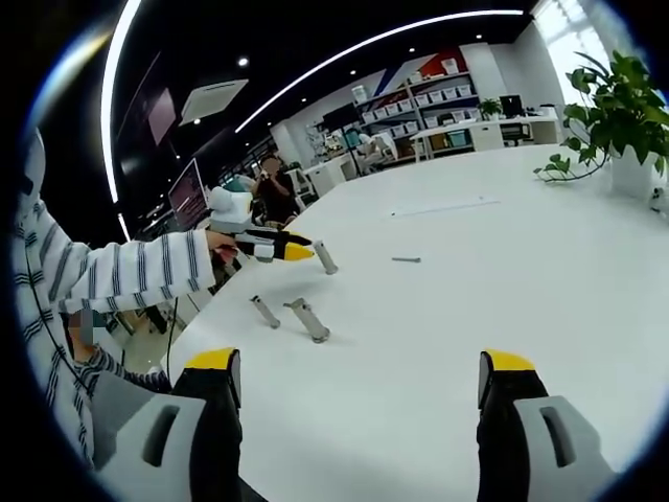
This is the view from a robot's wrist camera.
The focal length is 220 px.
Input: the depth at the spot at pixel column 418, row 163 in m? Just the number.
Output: 0.942
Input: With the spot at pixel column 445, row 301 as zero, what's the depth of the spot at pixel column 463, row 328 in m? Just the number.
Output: -0.043
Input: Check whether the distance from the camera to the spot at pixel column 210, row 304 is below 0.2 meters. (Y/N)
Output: N.
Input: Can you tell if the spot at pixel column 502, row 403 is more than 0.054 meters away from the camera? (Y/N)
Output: Y.
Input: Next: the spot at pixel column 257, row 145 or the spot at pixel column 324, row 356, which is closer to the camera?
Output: spot at pixel column 324, row 356
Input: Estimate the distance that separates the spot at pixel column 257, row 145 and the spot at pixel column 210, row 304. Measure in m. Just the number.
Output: 6.400
